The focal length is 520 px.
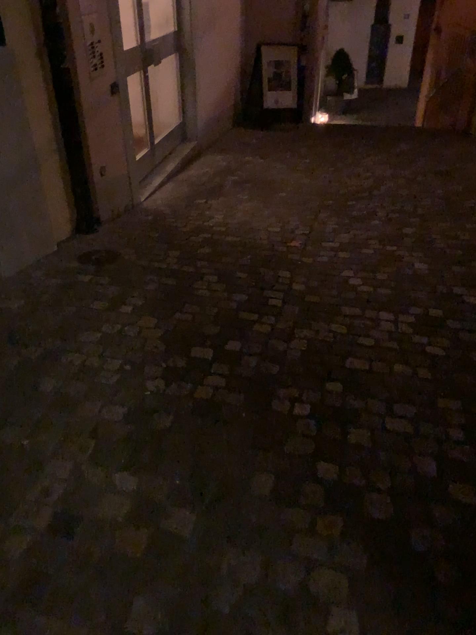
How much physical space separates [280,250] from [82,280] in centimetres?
132

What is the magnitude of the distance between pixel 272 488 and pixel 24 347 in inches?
49.3

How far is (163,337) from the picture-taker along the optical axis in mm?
2379

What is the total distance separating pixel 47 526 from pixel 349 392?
3.92 feet

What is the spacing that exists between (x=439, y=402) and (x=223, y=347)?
0.92 meters

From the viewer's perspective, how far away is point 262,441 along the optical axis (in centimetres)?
179

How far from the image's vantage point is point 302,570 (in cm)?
135

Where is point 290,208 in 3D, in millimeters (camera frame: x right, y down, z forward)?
(448, -863, 4410)

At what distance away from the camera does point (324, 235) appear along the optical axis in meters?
3.81

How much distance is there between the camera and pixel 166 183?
4.99m

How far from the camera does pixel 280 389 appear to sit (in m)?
2.07

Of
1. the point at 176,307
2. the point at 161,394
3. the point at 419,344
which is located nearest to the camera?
the point at 161,394

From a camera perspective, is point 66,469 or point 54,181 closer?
point 66,469

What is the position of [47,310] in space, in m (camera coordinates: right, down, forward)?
(-0.93, 0.00, 2.56)

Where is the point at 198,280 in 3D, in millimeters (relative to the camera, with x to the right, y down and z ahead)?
(-221, -174, 2994)

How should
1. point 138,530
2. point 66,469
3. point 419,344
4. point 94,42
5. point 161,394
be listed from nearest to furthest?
point 138,530 → point 66,469 → point 161,394 → point 419,344 → point 94,42

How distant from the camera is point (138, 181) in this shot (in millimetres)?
4445

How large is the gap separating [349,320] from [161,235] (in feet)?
5.30

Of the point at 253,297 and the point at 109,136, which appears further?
the point at 109,136

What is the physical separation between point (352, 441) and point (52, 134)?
8.36 ft

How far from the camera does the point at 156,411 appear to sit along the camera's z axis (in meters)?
1.89

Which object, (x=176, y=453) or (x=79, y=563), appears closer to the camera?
(x=79, y=563)

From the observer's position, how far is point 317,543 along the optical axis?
1.43 metres
